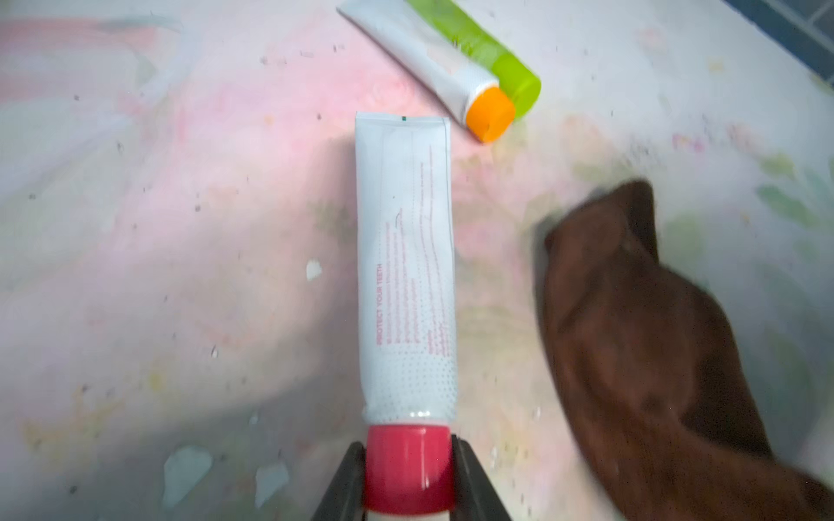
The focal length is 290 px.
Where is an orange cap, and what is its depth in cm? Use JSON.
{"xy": [491, 114], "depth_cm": 18.2}
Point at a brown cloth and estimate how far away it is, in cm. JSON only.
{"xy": [658, 406], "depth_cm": 14.8}
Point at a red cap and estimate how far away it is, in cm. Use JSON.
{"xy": [409, 480], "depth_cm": 7.0}
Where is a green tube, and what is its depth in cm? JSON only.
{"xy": [519, 84], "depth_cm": 19.2}
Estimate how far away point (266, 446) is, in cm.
12.7
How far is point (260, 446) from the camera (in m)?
0.13
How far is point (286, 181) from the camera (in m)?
0.17
